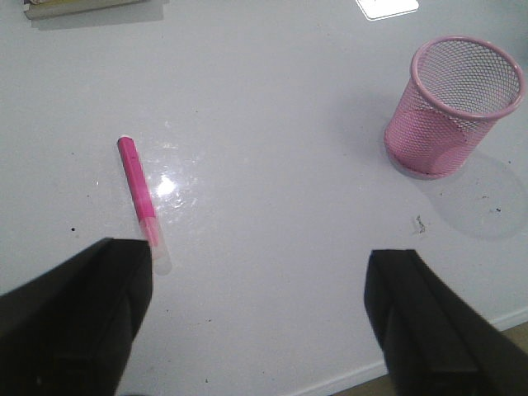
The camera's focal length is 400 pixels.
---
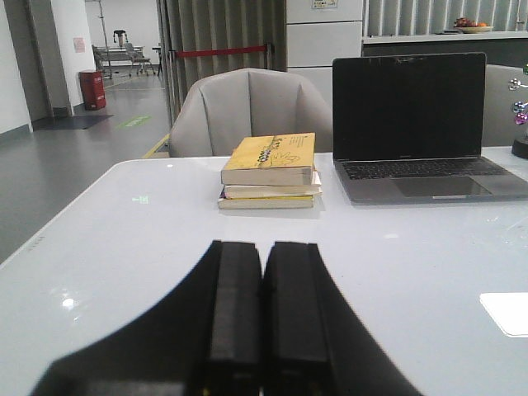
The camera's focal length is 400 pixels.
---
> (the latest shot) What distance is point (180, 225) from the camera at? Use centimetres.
61.2 centimetres
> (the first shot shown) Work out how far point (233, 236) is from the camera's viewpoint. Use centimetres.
36.4 centimetres
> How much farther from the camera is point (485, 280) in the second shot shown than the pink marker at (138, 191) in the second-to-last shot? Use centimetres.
7.5 centimetres
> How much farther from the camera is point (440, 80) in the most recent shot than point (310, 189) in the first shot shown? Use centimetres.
41.5 centimetres
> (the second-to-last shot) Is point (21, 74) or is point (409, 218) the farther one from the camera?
point (21, 74)
